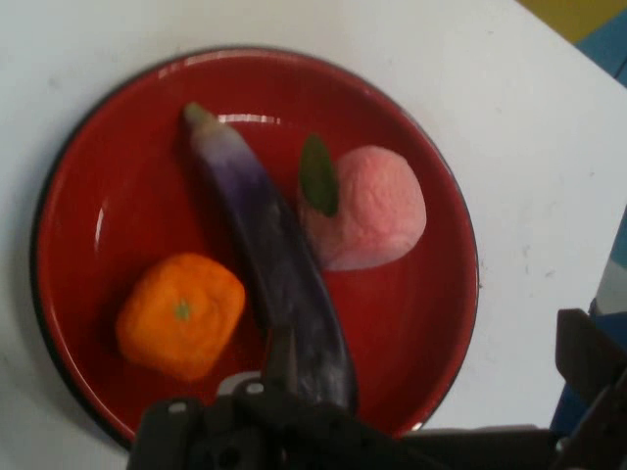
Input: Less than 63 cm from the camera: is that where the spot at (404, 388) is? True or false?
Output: true
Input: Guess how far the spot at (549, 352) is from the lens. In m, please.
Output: 0.402 m
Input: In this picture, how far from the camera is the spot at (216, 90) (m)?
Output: 0.339 m
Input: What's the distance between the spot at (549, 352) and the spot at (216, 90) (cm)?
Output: 27.6 cm
